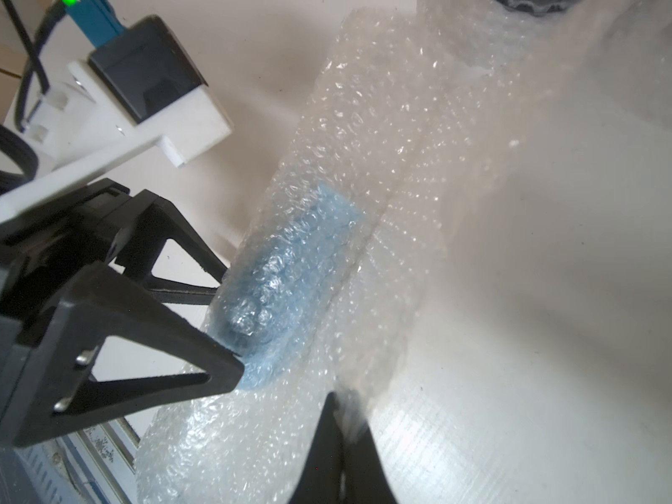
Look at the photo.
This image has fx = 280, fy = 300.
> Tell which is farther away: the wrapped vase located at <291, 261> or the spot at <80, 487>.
The spot at <80, 487>.
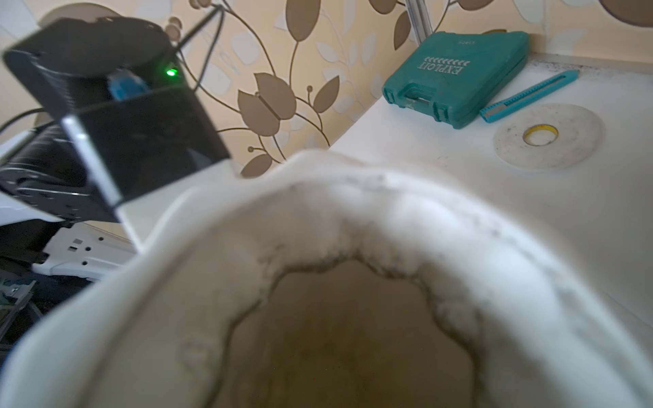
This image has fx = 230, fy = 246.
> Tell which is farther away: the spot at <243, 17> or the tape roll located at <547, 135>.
The spot at <243, 17>.
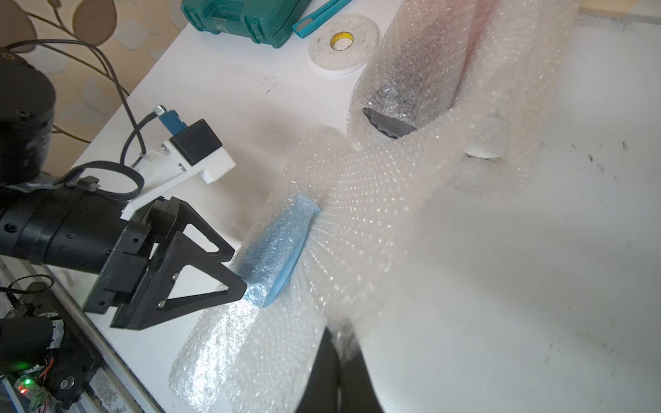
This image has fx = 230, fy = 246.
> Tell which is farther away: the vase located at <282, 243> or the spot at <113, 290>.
The vase located at <282, 243>.
